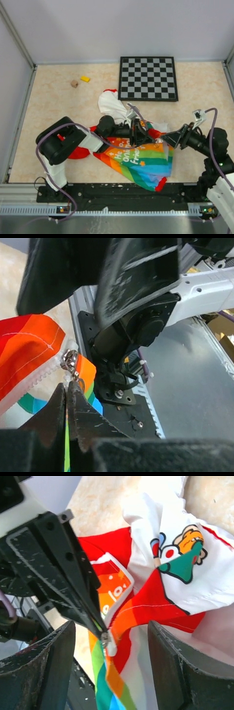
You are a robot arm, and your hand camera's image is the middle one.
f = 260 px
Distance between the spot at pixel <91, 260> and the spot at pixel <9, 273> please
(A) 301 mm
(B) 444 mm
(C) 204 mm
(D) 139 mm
(A)
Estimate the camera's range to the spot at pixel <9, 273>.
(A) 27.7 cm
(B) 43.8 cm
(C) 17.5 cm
(B)
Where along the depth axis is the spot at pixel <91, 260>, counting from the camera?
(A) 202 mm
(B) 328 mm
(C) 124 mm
(A)
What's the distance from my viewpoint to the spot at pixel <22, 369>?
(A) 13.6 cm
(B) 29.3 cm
(A)
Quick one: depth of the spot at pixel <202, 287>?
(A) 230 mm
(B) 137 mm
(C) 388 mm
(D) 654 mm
(C)
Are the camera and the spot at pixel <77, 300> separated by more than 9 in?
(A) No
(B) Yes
(B)
